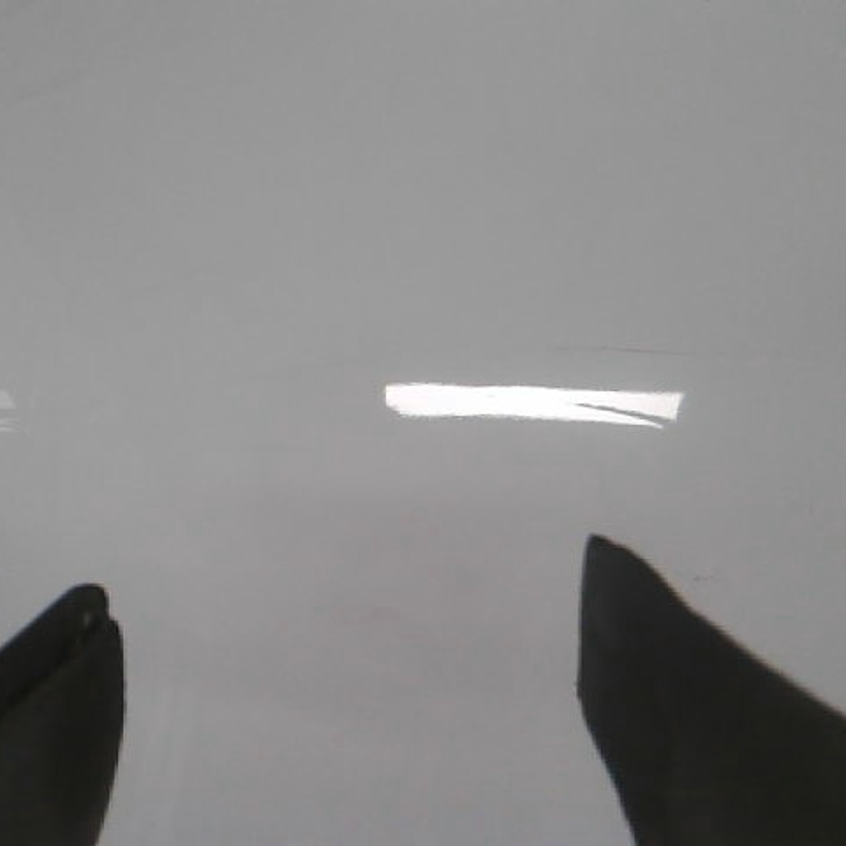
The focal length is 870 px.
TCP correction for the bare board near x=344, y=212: 0.2 centimetres left; 1.1 centimetres up
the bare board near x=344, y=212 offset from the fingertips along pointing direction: 31.7 centimetres
